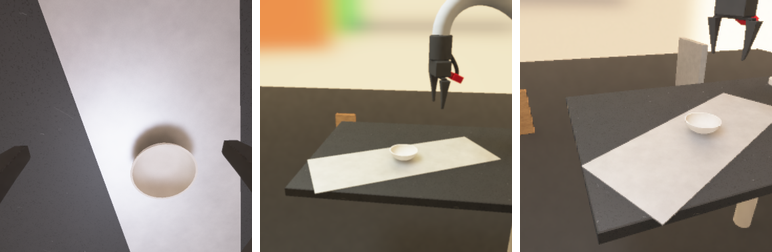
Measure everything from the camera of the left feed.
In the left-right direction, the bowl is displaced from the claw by 6 centimetres right.
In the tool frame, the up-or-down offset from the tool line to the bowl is 14 centimetres down.
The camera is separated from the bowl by 30 centimetres.
